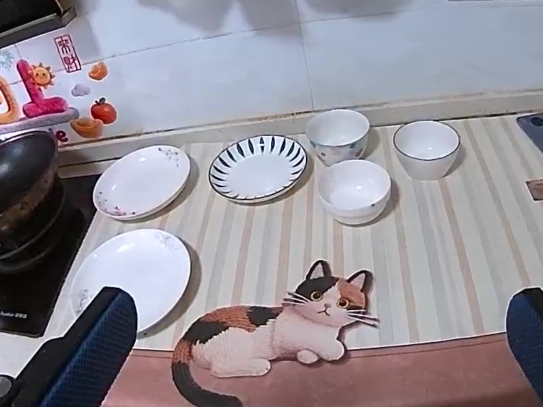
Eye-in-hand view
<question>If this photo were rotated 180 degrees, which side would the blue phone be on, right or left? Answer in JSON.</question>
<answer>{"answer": "left"}</answer>
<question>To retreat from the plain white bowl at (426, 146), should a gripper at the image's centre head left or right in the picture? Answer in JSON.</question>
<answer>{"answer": "left"}</answer>
